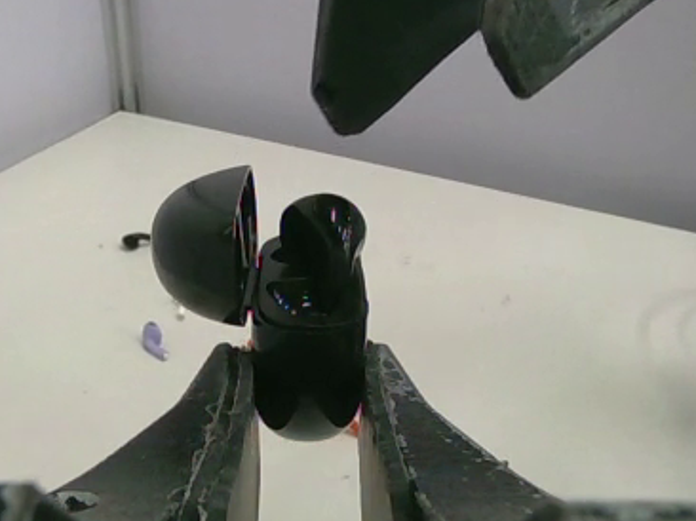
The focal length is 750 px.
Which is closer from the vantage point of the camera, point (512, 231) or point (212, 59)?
point (512, 231)

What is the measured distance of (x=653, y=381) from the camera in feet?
1.770

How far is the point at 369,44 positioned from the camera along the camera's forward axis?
149mm

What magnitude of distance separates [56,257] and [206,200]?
55.7cm

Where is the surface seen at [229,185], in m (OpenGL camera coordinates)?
(-0.021, 0.013, -0.130)

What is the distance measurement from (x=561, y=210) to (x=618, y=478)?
360mm

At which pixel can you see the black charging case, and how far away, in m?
[309,360], 0.123 m

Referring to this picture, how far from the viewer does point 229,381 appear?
11.8 cm

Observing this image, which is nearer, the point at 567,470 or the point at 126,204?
the point at 567,470

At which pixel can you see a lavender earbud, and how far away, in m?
(154,343), 0.537 m

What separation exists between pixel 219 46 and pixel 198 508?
0.872 metres

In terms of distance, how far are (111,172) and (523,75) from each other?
0.731m

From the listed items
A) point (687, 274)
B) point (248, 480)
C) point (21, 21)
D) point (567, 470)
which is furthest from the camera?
point (21, 21)

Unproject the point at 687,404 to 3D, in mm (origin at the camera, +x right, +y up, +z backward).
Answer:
(234, -99, -522)

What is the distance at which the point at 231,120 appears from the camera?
3.042ft

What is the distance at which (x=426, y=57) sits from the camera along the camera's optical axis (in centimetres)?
15.9

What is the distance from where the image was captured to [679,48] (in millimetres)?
710

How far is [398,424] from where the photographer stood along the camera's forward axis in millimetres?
99

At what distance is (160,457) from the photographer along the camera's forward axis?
0.087 m
